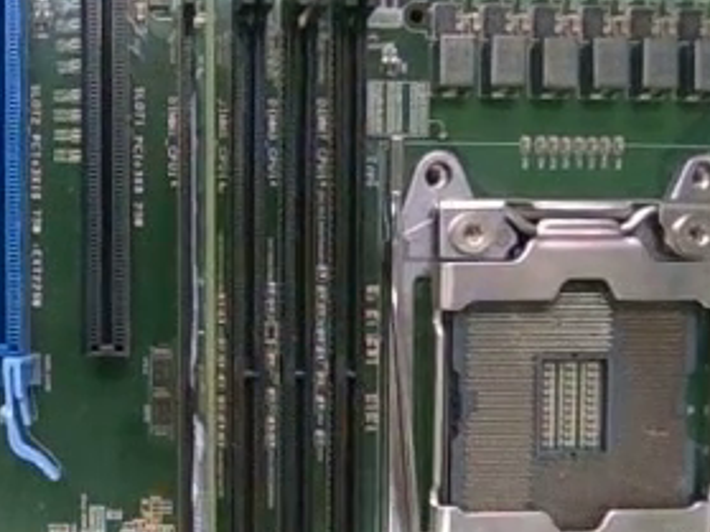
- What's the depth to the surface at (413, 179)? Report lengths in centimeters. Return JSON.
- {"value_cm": 21.5}
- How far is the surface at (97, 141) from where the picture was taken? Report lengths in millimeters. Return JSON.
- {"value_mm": 201}
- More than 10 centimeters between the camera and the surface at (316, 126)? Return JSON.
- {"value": true}
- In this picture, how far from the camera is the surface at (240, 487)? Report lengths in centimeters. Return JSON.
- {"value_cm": 20.3}
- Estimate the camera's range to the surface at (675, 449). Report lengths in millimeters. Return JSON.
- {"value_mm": 221}
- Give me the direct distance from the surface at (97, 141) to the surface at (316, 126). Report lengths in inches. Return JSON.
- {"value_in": 1.8}
